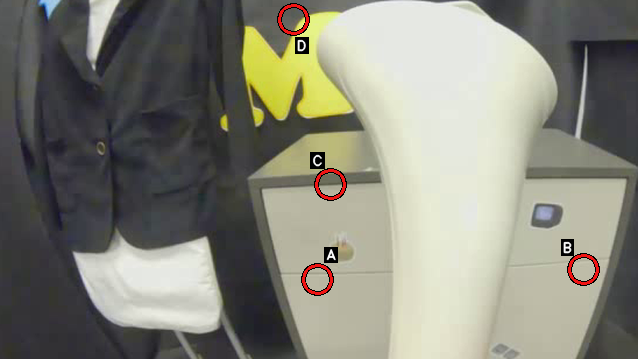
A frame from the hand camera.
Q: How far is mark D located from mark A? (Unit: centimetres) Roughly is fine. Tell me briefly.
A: Looks like 47 centimetres.
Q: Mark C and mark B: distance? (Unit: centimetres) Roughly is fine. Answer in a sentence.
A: That's roughly 19 centimetres.
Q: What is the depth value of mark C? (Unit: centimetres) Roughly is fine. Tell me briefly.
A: Estimated at 23 centimetres.
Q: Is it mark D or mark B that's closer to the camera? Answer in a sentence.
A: Mark B is in front.
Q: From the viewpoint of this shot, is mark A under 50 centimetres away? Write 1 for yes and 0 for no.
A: 1
